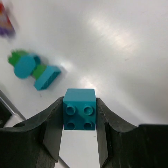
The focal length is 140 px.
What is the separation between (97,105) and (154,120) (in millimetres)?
197

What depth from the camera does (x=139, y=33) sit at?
10.07 inches

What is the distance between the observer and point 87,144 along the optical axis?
313 mm

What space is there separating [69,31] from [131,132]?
11.79 inches

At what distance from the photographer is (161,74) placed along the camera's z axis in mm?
249

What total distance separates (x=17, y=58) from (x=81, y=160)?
0.914ft

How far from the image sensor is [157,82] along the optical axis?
0.253 metres

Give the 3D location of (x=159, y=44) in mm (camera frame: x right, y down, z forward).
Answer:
(137, -72, 246)

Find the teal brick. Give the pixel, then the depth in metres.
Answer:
(79, 109), 0.131 metres

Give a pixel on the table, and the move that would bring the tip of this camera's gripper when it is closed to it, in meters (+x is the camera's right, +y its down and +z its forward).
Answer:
(127, 42), offset (0.089, -0.099, 0.115)

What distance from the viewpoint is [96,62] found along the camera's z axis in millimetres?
290

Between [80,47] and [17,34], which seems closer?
[80,47]

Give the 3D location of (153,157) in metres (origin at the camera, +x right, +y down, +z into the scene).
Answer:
(0.015, 0.016, 0.029)

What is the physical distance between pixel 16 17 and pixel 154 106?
386 mm

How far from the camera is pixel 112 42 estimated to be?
0.900ft

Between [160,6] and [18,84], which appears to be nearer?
[160,6]

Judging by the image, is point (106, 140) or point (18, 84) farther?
point (18, 84)

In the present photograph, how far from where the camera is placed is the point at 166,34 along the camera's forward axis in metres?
0.241

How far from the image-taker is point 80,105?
0.427 feet
